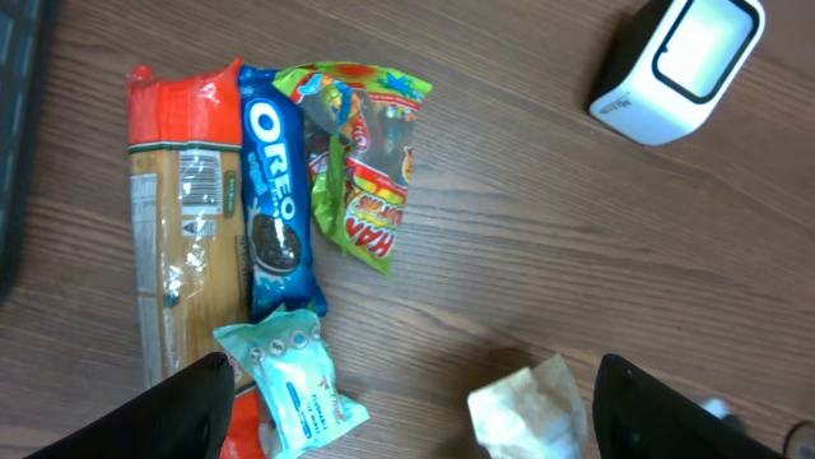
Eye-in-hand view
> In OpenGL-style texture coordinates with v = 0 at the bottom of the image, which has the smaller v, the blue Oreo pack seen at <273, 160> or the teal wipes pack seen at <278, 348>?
the teal wipes pack
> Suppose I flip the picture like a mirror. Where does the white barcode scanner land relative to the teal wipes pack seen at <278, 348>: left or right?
left
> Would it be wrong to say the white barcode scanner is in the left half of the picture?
yes
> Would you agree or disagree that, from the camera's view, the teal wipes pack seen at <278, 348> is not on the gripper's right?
agree
